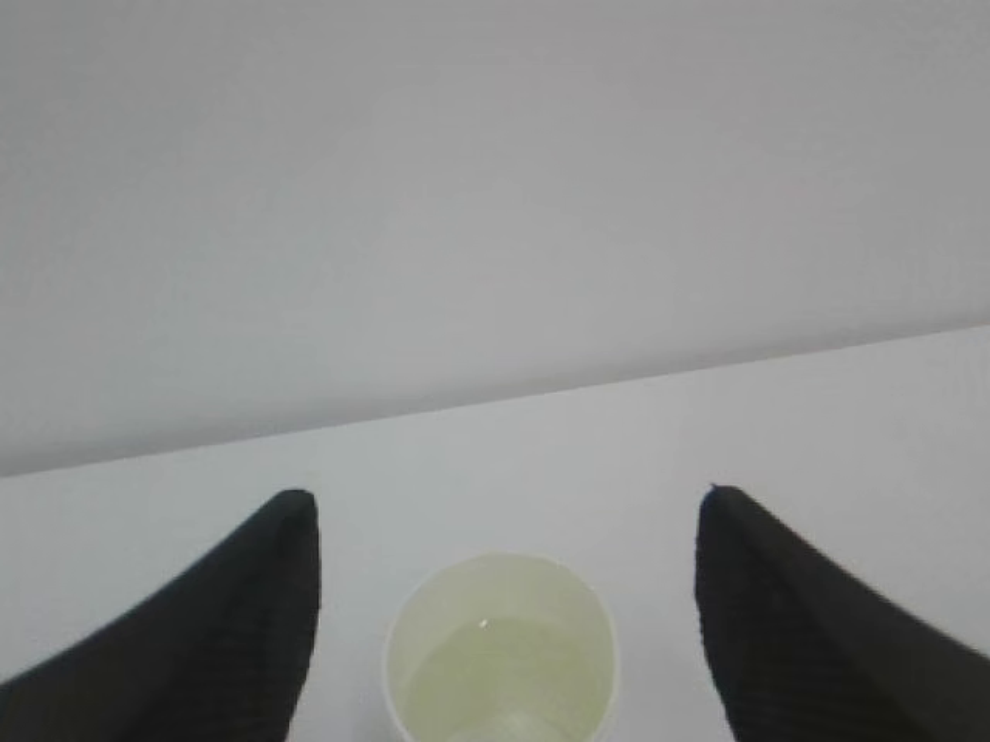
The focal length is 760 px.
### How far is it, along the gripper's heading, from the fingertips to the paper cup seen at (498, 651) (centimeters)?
around 14.7 cm

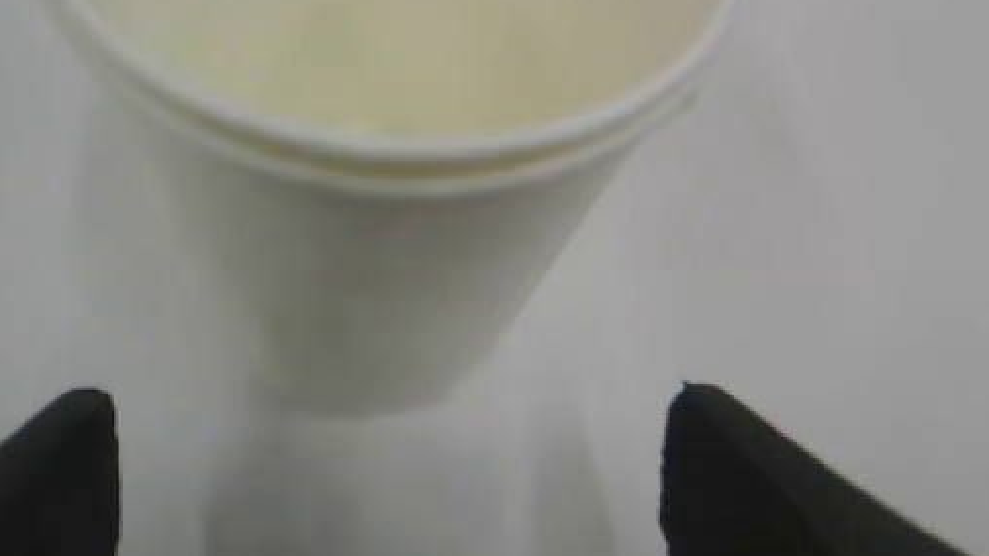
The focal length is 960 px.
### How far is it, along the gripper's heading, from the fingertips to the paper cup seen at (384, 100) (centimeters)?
around 6.5 cm

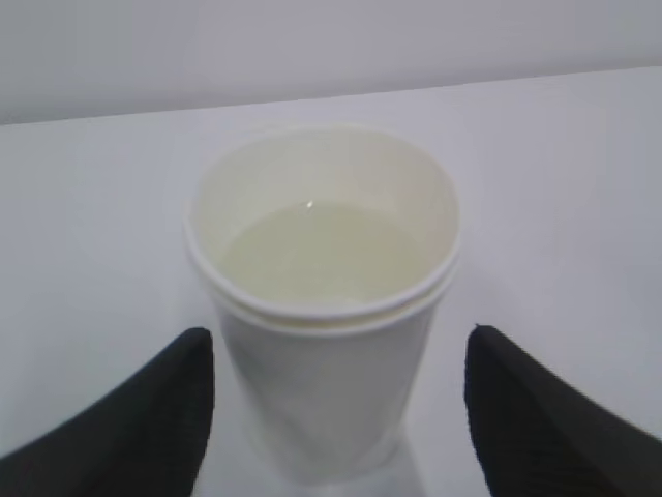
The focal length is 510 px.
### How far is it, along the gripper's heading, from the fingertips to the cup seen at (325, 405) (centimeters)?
around 3.5 cm

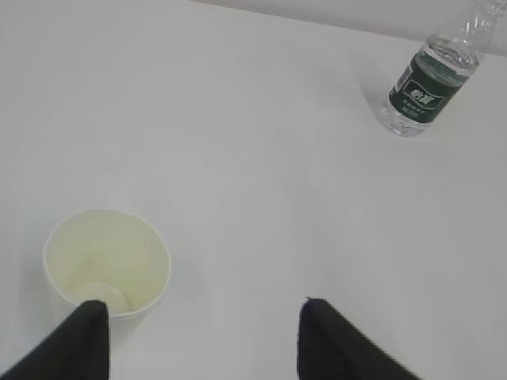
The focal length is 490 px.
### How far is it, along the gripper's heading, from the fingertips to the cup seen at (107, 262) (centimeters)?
around 20.3 cm

